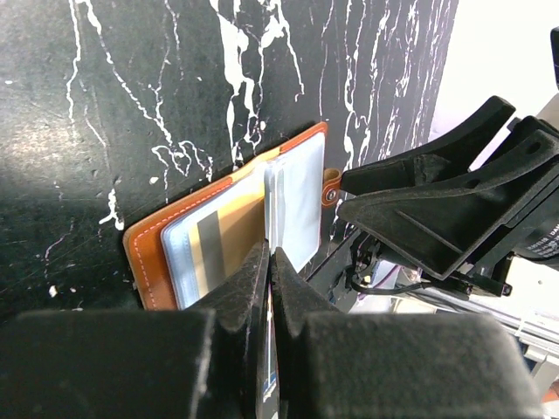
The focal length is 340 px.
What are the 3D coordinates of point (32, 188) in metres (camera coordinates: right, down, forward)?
(-0.068, -0.007, 0.096)

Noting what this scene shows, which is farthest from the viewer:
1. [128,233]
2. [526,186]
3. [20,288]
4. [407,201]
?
[407,201]

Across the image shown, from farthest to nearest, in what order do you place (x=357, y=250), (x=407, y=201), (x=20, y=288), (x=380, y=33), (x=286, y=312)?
(x=357, y=250) → (x=380, y=33) → (x=407, y=201) → (x=20, y=288) → (x=286, y=312)

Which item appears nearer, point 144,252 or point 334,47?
point 144,252

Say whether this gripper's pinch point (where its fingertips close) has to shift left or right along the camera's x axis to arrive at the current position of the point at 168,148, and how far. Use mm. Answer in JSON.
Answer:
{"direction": "left", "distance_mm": 39}

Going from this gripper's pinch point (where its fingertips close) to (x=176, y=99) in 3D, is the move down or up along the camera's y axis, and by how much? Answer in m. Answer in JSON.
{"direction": "up", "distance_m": 0.062}

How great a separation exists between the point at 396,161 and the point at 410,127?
0.845 feet

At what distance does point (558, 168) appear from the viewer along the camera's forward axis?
0.169 metres

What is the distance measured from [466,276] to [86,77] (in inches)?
15.99

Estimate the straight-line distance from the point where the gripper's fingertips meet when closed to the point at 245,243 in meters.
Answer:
0.035

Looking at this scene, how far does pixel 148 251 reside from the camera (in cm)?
13.1

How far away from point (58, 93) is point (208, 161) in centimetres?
6.7

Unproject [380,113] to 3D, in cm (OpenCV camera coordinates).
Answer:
(10.7, -9.9, 34.1)

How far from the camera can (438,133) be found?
0.643 m

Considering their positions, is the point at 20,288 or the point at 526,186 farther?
the point at 526,186

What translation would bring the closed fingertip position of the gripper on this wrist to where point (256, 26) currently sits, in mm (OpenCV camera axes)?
(-6, -104, 6)

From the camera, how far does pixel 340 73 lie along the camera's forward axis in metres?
0.241

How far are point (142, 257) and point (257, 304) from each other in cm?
6.2

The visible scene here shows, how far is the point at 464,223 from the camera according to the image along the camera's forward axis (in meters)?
0.201

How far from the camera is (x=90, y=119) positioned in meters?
0.104

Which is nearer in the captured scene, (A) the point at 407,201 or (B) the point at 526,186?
(B) the point at 526,186

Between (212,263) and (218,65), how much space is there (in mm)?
87

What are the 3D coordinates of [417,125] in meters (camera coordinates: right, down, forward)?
(0.210, -0.127, 0.497)

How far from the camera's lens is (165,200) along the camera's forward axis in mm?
139

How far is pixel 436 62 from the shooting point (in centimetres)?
49.5

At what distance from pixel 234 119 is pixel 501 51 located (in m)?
0.574

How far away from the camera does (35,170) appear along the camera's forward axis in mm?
96
